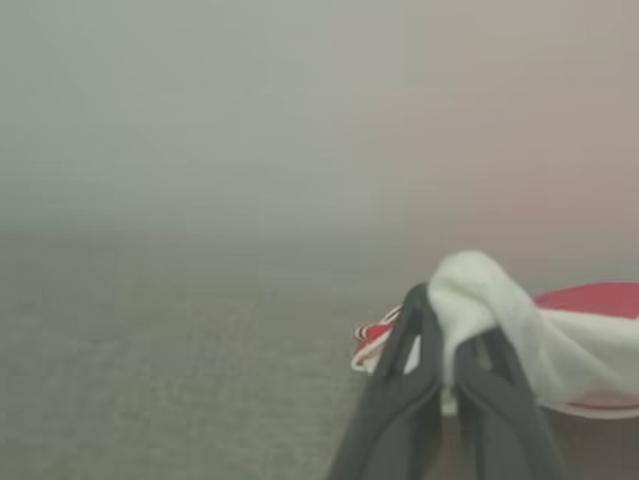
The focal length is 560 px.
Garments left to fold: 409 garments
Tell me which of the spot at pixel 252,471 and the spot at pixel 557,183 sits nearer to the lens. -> spot at pixel 252,471
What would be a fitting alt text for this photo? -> Dark gripper fingers hold a bunched piece of red and white fabric above a plain grey surface.
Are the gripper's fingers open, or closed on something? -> Closed on fabric
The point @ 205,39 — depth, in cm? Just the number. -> 40.3
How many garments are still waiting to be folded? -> There are 409 garments left to fold.
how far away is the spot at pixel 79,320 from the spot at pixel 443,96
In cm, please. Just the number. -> 25.5
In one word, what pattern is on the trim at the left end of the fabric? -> Stripes
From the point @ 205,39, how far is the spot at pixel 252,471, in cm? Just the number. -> 29.1
